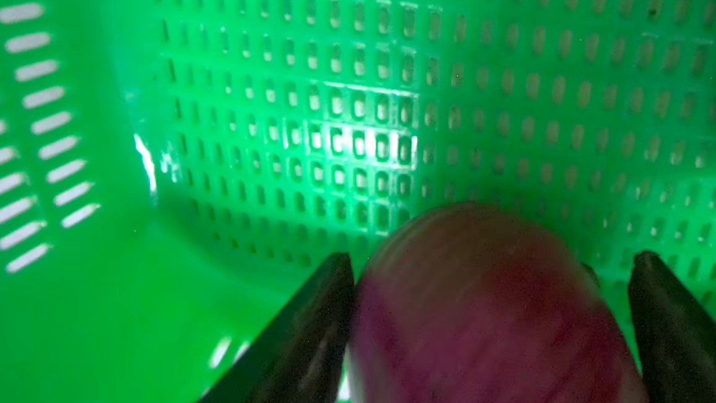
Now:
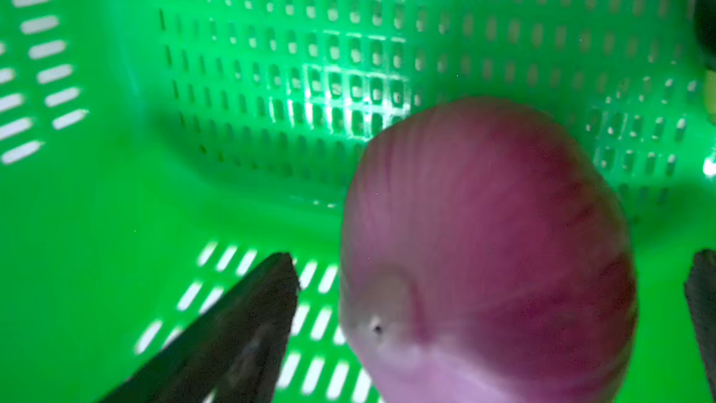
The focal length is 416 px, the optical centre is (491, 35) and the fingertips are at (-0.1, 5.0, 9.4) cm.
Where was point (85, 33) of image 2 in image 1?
[98, 126]
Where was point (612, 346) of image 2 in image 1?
out of view
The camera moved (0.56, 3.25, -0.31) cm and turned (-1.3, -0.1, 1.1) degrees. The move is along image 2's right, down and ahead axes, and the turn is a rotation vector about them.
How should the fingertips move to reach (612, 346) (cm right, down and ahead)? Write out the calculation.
Match in image 1: out of view, so can't triangulate
Depth ≈ 9.0 cm
Right of the camera ≈ 2.6 cm
Down from the camera ≈ 6.3 cm
Offset = (right, down, depth) - fingertips = (2.6, 6.3, 9.0) - (-0.1, 5.0, 9.4) = (2.7, 1.3, -0.4) cm
Would closing now pinch that exact spot? maybe
